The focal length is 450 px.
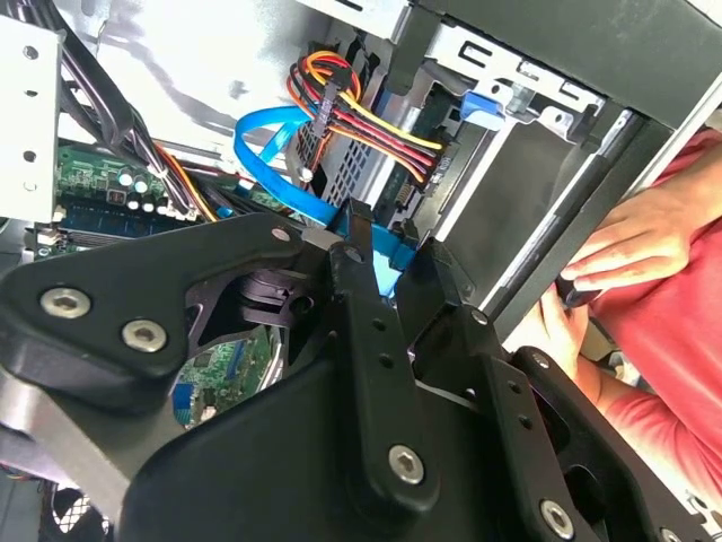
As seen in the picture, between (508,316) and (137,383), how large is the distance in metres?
0.207

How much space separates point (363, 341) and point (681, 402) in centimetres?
79.4

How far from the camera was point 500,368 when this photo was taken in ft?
0.312

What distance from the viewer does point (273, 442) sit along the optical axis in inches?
2.55

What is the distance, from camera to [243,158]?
0.155 meters

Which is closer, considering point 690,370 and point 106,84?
point 106,84

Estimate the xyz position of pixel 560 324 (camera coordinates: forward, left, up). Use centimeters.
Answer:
(48.7, -22.0, -6.1)

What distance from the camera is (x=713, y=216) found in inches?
18.68

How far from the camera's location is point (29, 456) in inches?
2.75

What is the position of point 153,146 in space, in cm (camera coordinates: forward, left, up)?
(22.6, 10.4, 6.2)

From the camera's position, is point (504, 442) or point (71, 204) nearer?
point (504, 442)

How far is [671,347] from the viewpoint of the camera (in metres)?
0.679

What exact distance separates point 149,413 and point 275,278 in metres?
0.044

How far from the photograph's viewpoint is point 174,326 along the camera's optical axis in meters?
0.070

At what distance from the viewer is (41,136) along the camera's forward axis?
12.9 cm

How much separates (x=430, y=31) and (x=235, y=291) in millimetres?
99

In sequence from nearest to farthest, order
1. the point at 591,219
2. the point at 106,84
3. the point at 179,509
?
the point at 179,509 → the point at 106,84 → the point at 591,219
